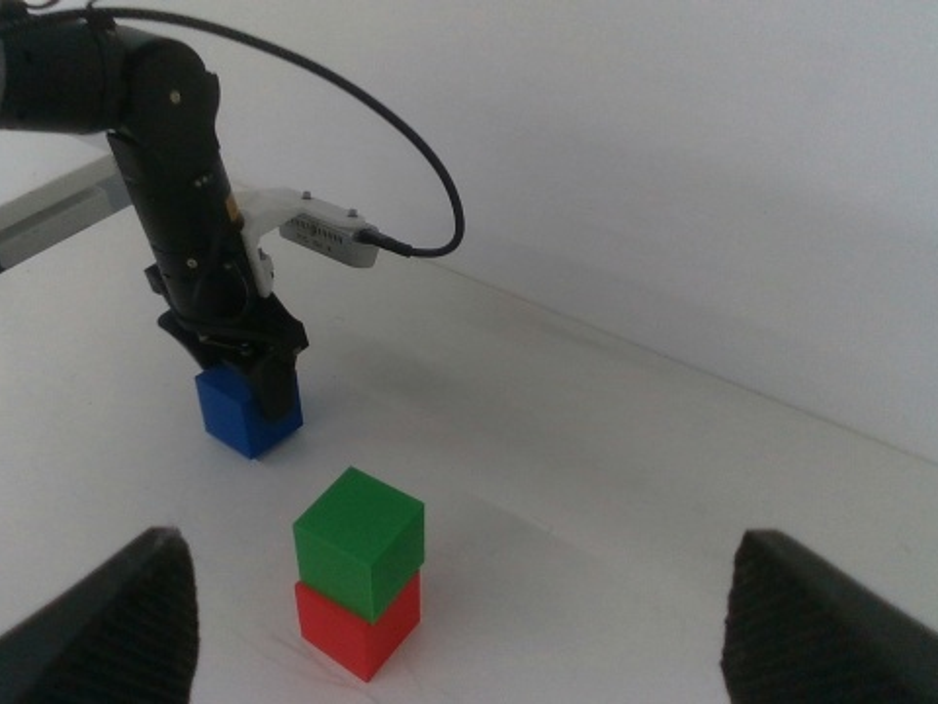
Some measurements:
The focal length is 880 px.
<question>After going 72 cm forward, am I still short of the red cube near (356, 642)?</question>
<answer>No</answer>
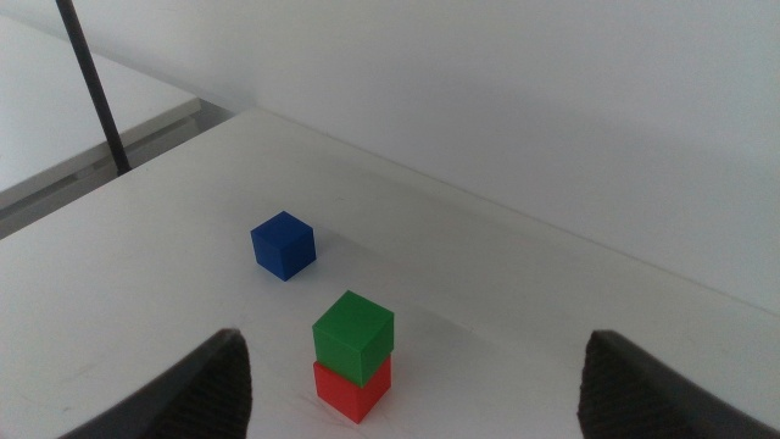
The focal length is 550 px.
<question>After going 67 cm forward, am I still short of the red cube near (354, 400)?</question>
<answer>No</answer>
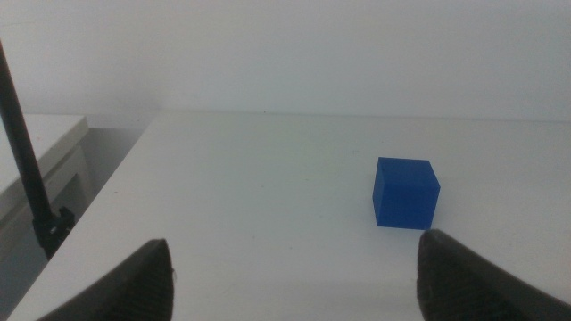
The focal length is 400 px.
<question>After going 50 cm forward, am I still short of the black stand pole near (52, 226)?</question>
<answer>No</answer>
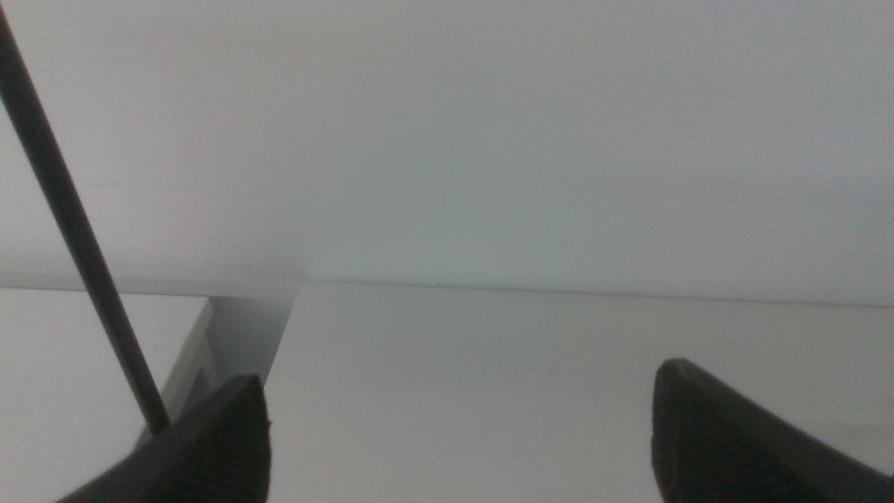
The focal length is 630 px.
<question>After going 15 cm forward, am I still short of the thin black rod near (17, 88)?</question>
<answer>Yes</answer>
